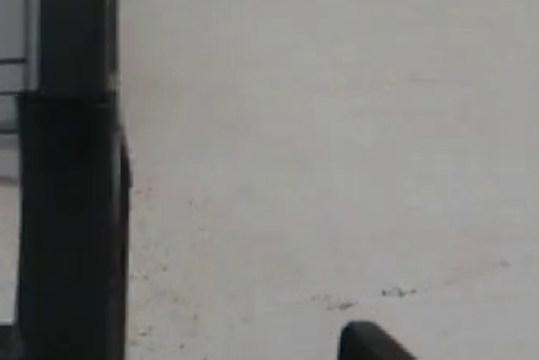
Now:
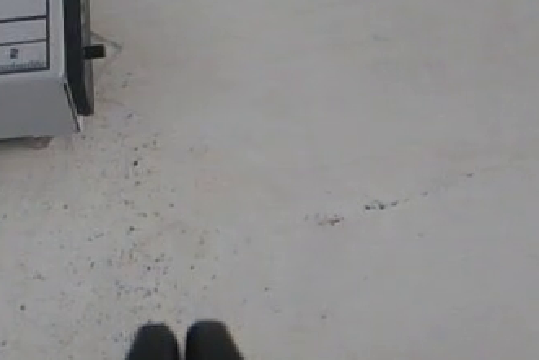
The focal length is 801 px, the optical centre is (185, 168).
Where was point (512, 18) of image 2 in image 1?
out of view
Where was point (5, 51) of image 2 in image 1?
out of view
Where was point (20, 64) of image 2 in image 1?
out of view
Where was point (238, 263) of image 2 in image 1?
[232, 346]
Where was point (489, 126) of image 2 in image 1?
[533, 203]
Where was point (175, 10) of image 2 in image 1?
[184, 18]
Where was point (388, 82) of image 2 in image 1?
[424, 136]
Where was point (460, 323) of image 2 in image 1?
out of view
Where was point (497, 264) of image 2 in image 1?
out of view
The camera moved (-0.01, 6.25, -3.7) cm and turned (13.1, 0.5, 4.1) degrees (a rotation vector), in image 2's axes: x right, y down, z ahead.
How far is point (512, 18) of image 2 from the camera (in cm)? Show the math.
Match in image 1: out of view, so can't triangulate
Depth ≈ 25.8 cm
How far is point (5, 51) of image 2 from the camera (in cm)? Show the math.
Match in image 1: out of view, so can't triangulate
Depth ≈ 21.9 cm
